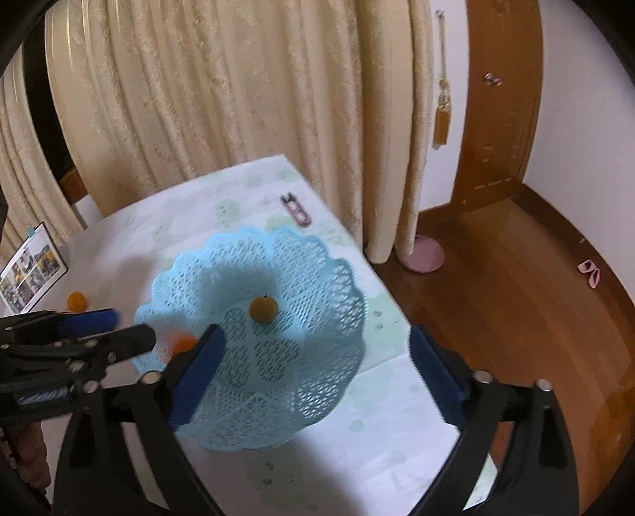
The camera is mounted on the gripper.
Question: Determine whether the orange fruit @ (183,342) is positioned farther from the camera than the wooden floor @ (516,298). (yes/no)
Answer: no

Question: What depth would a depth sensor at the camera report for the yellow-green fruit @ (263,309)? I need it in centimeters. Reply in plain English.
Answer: The z-distance from the camera to the yellow-green fruit @ (263,309) is 22.2 cm.

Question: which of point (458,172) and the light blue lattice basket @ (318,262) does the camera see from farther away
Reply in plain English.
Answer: Of the two, point (458,172) and the light blue lattice basket @ (318,262), the farther is point (458,172).

